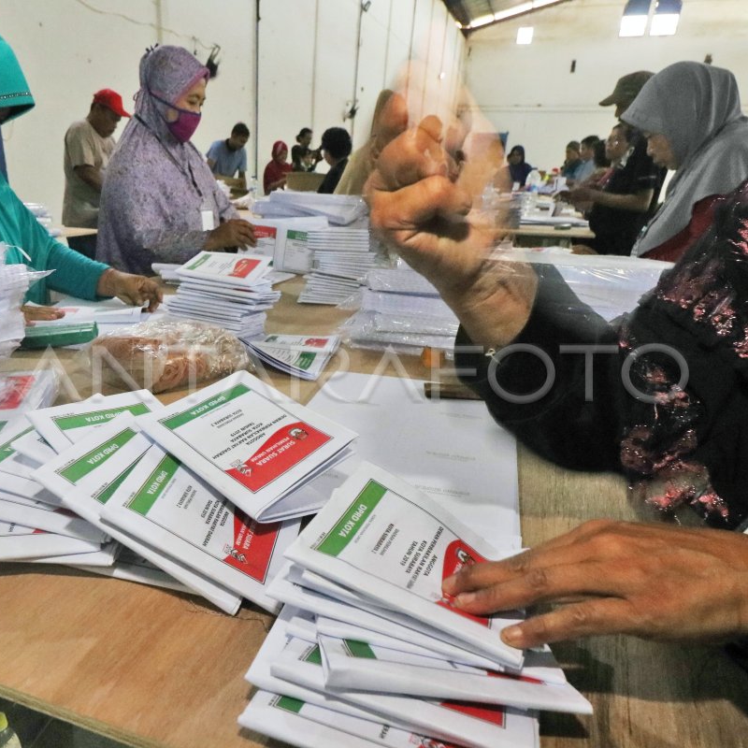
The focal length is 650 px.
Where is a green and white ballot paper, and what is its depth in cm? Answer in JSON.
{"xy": [167, 515], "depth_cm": 47.5}
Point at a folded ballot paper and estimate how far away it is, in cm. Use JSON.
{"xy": [441, 678], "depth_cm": 38.2}
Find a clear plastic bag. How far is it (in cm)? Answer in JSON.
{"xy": [167, 354], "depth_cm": 78.0}
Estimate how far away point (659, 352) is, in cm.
63.1
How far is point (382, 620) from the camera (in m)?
0.41
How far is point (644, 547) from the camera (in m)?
0.41
